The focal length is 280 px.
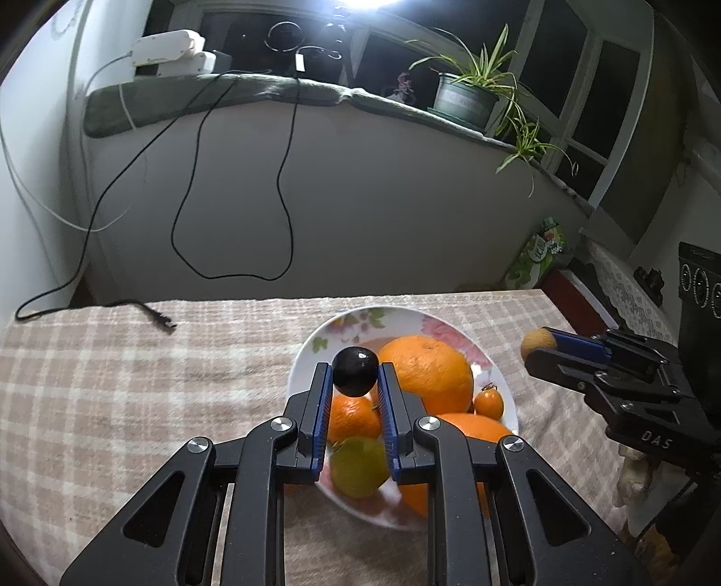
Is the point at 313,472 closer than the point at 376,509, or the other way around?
the point at 313,472

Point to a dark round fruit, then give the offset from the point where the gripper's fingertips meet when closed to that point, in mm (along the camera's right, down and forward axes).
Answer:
(355, 370), offset (0, -3, -11)

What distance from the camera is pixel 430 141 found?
1.496ft

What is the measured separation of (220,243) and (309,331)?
13.01 inches

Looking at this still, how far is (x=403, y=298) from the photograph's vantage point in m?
0.311

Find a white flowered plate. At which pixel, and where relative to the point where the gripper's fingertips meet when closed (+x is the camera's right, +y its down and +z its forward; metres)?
(347,328), offset (-0.006, -0.012, 0.086)

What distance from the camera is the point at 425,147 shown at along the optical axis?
0.462 meters

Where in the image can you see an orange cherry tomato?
(489,402)

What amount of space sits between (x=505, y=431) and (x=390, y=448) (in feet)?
0.273

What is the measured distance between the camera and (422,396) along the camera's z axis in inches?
5.84

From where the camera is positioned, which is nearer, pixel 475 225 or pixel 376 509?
pixel 376 509

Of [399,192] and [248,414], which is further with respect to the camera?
[399,192]

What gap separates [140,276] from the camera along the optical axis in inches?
16.87

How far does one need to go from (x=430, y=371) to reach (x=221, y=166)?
41.4cm

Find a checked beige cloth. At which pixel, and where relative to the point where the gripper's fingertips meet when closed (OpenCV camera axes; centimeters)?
[135,382], offset (-16.6, 2.8, 2.3)

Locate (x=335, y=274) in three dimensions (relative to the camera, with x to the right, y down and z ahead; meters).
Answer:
(-0.046, -0.058, 0.626)

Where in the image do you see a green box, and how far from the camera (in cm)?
(536, 253), 77.2 cm

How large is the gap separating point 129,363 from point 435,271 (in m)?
0.719

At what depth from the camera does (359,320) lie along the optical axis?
224 mm

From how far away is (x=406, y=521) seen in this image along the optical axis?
4.56 inches

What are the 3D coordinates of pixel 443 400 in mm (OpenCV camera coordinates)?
(51, 58, 148)

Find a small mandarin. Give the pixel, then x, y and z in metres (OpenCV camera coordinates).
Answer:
(354,418), at (-0.001, 0.068, 0.149)

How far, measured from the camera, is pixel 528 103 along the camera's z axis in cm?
113.2
